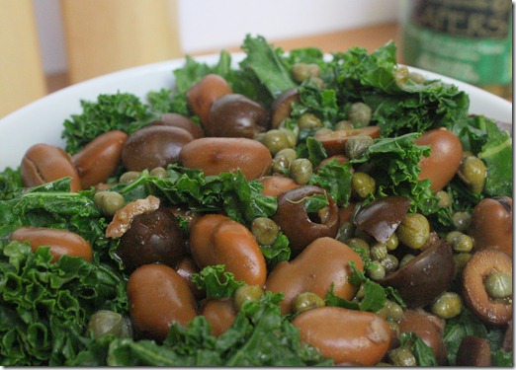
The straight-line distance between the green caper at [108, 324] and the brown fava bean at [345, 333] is 5.4 cm.
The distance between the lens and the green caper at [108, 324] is 24.5 cm.
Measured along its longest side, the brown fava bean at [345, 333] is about 2.2 cm.
